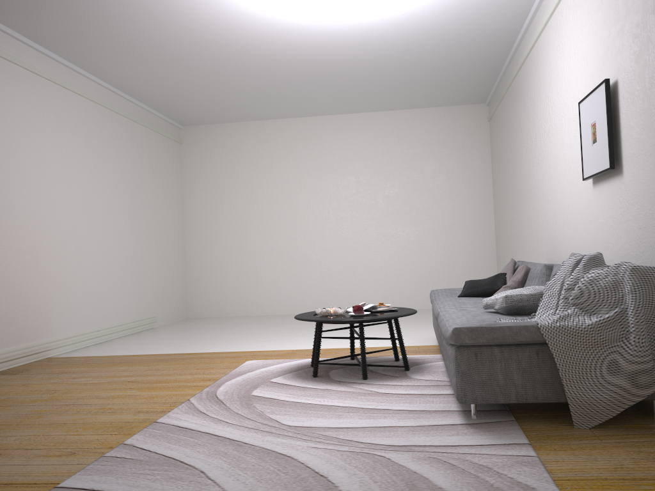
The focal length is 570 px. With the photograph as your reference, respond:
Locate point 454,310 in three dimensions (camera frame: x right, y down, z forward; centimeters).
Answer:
(80, 49, 435)

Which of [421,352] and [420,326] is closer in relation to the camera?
[421,352]

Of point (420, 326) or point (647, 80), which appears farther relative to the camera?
point (420, 326)

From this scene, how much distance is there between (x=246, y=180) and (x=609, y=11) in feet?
21.9

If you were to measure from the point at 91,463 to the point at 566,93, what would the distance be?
4.26m

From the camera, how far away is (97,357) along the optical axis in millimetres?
5611

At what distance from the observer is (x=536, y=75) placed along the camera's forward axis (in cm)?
568

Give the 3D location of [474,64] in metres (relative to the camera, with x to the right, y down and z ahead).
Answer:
(1.55, -2.27, 7.09)

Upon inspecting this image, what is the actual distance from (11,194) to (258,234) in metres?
4.33

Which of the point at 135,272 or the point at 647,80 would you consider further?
the point at 135,272

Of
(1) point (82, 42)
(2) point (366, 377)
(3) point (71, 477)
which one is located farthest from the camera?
(1) point (82, 42)

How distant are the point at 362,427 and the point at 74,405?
2030mm

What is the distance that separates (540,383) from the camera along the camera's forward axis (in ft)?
9.21

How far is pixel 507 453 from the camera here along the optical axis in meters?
2.39

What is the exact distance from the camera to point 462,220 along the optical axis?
9.00m

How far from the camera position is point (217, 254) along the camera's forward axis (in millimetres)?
9407

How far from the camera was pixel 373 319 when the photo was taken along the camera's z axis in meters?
3.91

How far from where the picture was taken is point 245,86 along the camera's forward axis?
752 cm

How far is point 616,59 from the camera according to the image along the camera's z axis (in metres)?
3.55

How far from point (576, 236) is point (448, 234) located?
14.5ft

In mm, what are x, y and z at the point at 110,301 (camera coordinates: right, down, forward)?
(-2971, 688, 7040)

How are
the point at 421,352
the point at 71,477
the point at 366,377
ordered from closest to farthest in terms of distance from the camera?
the point at 71,477, the point at 366,377, the point at 421,352

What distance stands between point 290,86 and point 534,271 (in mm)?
4470
